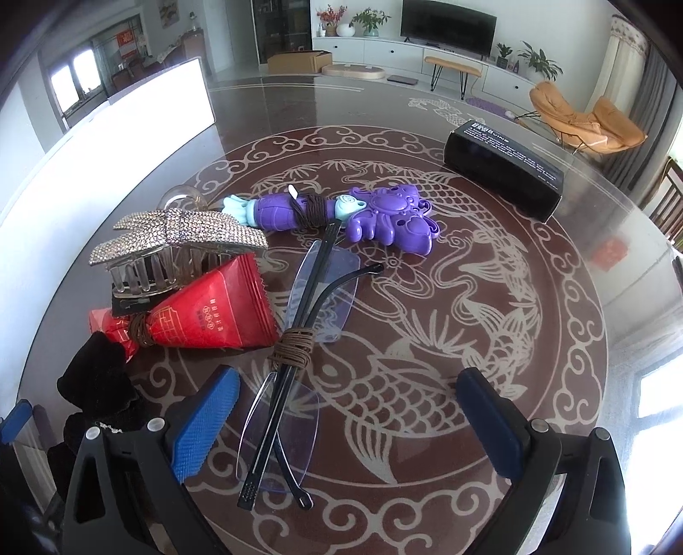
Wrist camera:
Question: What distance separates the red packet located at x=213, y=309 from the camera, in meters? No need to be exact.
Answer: Approximately 0.11 meters

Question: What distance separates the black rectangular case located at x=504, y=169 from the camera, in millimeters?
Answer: Approximately 159 millimeters

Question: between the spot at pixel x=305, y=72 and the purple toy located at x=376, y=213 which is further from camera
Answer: The spot at pixel x=305, y=72

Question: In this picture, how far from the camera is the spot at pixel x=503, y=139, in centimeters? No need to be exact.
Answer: Approximately 17 centimeters

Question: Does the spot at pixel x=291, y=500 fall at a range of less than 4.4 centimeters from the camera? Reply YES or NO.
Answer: NO

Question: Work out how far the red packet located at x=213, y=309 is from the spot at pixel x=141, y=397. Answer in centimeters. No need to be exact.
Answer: Approximately 7 centimeters

